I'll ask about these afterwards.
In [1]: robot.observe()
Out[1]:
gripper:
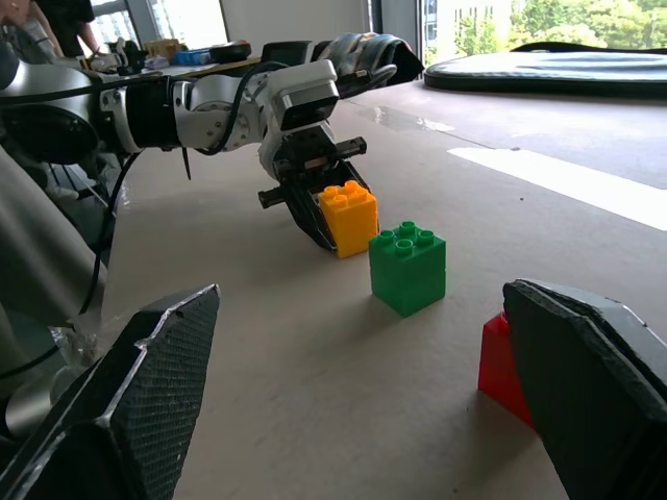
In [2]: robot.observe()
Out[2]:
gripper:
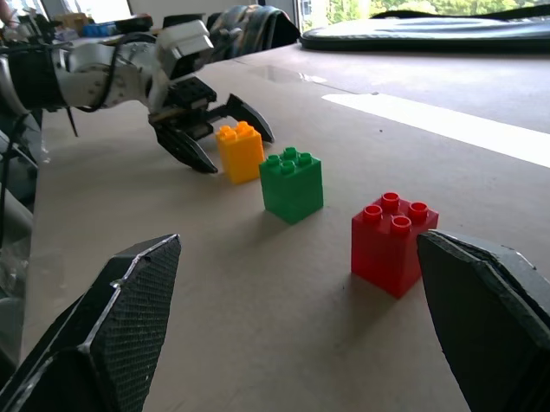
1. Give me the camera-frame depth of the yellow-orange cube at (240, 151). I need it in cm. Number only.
27.4
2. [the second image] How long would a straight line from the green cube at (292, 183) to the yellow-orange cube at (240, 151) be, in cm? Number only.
7.5
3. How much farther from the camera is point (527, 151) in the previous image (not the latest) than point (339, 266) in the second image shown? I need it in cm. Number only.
20.5
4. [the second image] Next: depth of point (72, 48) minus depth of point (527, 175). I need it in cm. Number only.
10.6
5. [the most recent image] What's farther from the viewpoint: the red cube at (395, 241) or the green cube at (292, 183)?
green cube
